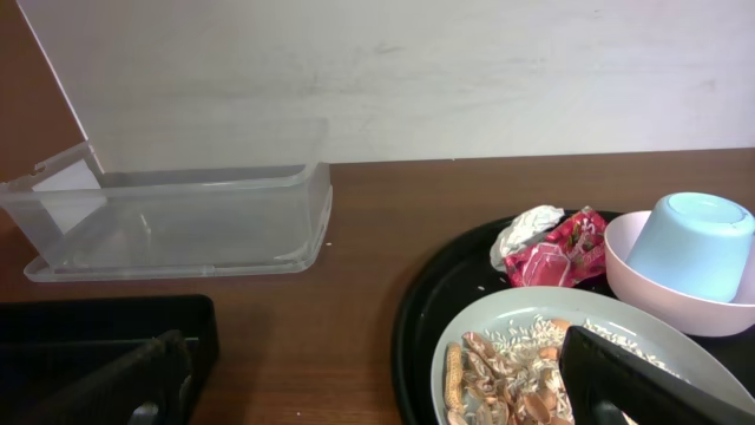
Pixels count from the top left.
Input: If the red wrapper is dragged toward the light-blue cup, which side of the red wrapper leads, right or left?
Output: Right
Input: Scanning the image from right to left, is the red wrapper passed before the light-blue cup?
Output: No
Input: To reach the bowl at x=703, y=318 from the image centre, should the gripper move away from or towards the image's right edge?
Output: Towards
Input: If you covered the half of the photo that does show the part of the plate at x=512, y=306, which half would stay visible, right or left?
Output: Left
